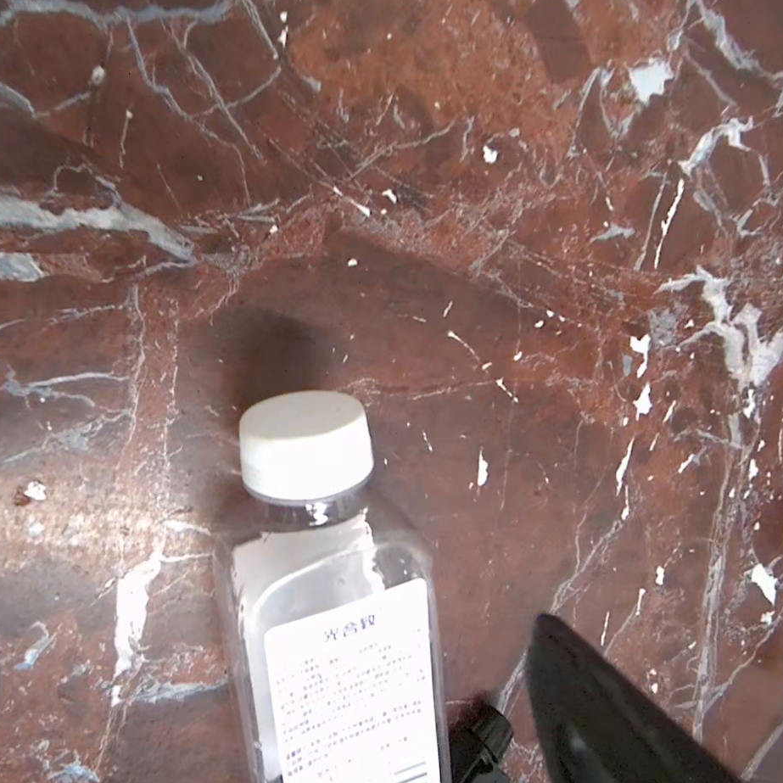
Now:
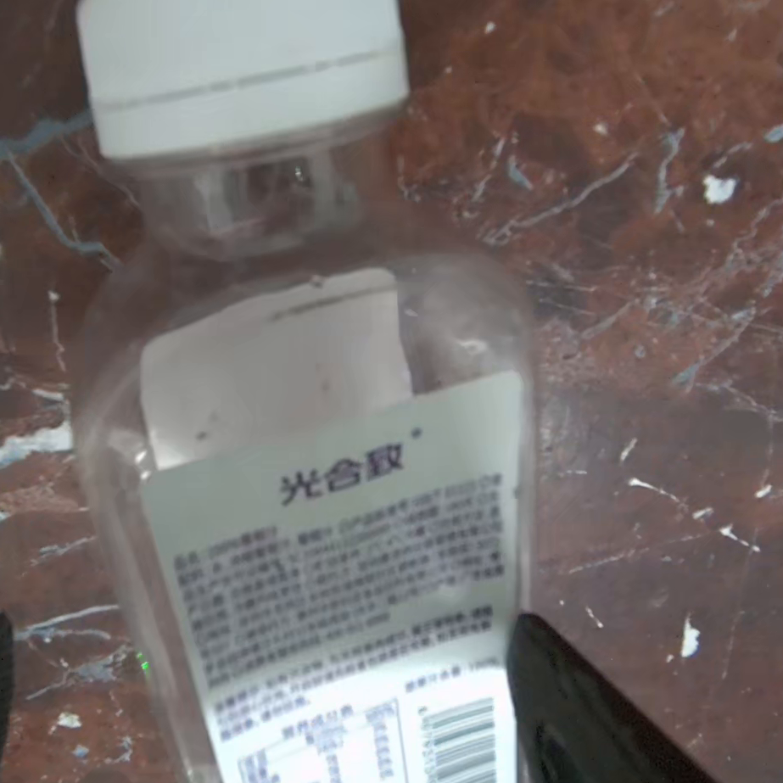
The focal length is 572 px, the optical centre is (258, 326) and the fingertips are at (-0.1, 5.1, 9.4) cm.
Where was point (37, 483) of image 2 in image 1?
[77, 251]
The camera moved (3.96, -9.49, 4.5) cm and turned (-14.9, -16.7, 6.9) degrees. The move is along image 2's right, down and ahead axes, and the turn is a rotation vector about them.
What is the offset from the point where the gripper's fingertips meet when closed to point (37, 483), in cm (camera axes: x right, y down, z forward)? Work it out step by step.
Match in image 1: (77, 251)
Lens distortion: small
Without the rotation = (77, 251) rotated by (14.9, 16.7, -6.9) degrees = (227, 111)
Parallax in y = 111 - 483 = -372 px
Pixels from centre = 111 - 326 = -215 px
Depth = (focal length * move down - pixels from centre * move ahead) / parallax = (572 * (-9.49) - (-215) * 4.5) / (-372) = (-5428.28 - (-967.5)) / (-372) = -4460.78 / (-372) = 12.0 cm
Right of the camera: about -4.6 cm
Down from the camera: about 3.1 cm
From the fingertips = (right, down, depth) - fingertips = (-4.6, 3.1, 12.0) - (-0.1, 5.1, 9.4) = (-4.5, -2.0, 2.6) cm
Between the fingers? no
